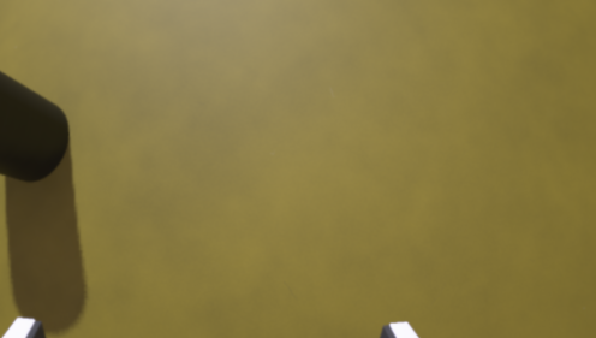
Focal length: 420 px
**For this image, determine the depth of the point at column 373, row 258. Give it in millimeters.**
176 mm.

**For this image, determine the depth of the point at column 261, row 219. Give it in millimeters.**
180 mm.

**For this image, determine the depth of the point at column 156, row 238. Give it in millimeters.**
180 mm.

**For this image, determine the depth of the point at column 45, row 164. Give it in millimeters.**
178 mm.

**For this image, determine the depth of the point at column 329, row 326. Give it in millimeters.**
170 mm.

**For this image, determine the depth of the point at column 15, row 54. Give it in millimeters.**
204 mm.

